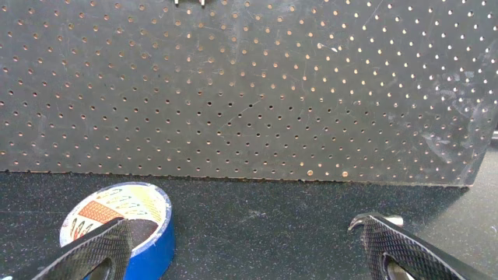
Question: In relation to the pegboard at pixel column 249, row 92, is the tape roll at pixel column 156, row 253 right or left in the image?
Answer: Left.

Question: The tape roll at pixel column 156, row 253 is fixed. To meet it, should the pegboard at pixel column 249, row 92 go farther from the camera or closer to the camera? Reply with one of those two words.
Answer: Closer.

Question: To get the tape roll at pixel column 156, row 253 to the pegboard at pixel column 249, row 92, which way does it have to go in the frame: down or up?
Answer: Up.

